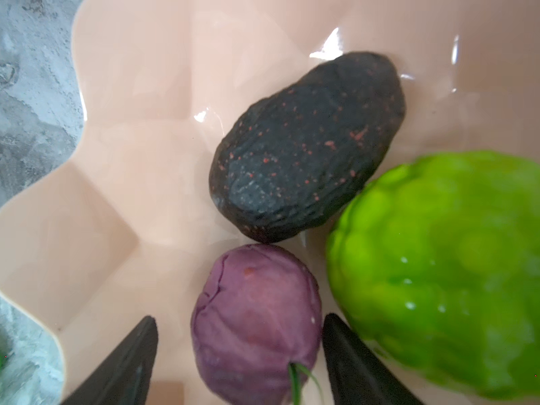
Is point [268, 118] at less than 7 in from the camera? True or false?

true

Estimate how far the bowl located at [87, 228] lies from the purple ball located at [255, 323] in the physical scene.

3.4 in

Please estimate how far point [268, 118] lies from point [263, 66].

1.9 in

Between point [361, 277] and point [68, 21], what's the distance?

10.3 in

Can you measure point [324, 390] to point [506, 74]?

5.7 in

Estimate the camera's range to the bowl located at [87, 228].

3.7 in

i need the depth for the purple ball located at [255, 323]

3.0 in

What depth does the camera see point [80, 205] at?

3.6 in

